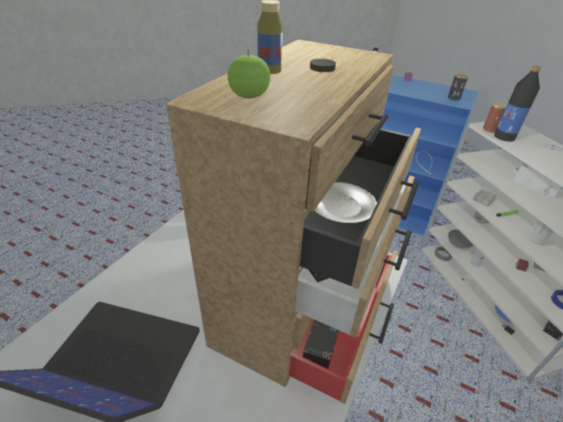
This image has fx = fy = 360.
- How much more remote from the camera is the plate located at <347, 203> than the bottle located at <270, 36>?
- around 15.1 cm
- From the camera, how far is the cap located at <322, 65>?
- around 67.5 cm
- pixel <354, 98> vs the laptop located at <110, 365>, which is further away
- the laptop located at <110, 365>
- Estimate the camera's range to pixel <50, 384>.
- around 73.9 cm
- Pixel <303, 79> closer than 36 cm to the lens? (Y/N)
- N
